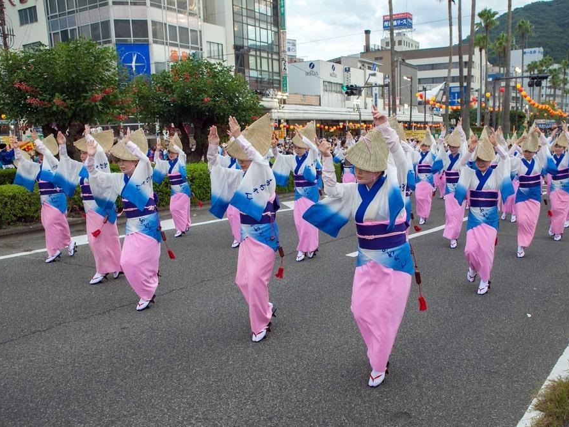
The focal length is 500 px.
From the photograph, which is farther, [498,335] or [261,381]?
[498,335]

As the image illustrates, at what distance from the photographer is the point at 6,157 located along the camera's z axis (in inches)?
625

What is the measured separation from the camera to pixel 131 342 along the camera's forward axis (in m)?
4.84

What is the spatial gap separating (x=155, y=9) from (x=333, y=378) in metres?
32.2

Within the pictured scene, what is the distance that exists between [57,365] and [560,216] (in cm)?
868

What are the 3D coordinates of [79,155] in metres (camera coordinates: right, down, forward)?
(-5.56, -1.58, 13.70)

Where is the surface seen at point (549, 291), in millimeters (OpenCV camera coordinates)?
(3300, 973, 6222)

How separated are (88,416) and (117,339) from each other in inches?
55.3

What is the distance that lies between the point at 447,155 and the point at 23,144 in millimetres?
11049

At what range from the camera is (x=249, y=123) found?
674 inches

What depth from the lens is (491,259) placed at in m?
6.24

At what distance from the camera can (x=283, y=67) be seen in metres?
41.6

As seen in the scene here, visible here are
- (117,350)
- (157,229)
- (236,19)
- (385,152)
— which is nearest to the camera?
(385,152)

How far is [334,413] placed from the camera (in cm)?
351

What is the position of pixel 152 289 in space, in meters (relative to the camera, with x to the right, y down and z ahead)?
(-1.51, 0.87, 5.80)

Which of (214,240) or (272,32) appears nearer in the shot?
(214,240)

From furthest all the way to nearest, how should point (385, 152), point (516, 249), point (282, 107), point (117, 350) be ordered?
point (282, 107)
point (516, 249)
point (117, 350)
point (385, 152)

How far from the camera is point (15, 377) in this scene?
13.7 feet

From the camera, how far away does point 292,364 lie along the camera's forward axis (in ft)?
14.0

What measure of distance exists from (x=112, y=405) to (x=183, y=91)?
13650 millimetres

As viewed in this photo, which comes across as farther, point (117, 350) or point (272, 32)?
point (272, 32)

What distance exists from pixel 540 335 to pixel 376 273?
2101mm

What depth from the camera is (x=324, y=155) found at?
4.34m
